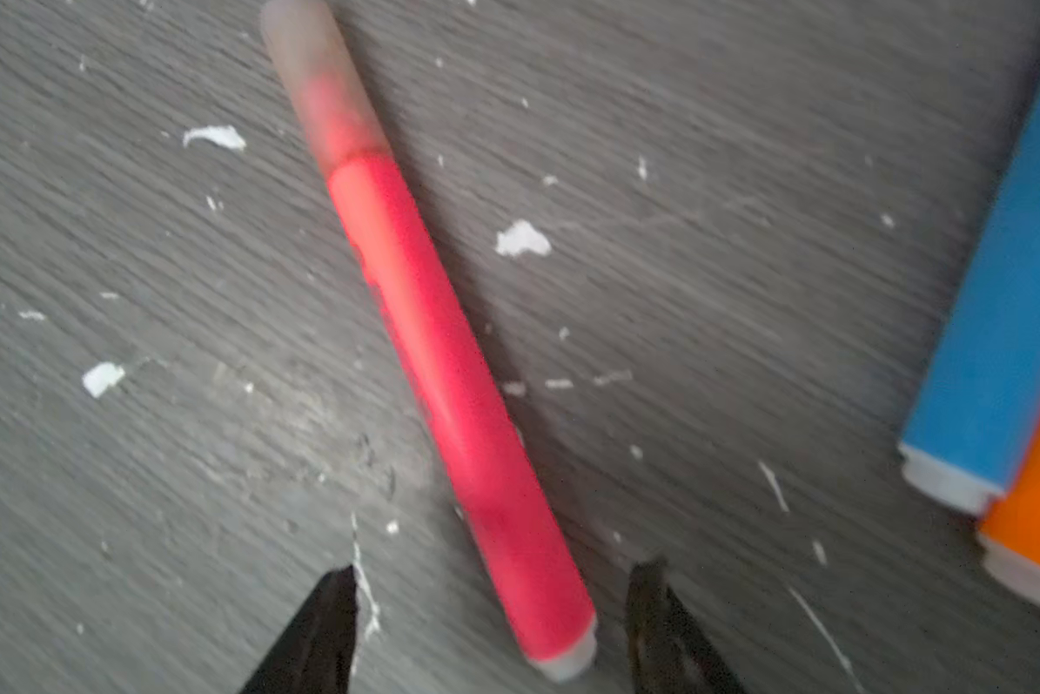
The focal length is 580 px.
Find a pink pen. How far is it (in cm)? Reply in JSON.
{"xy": [516, 530], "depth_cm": 10.7}
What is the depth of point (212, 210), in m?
0.135
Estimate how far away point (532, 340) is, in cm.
12.0
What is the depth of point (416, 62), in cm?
12.6
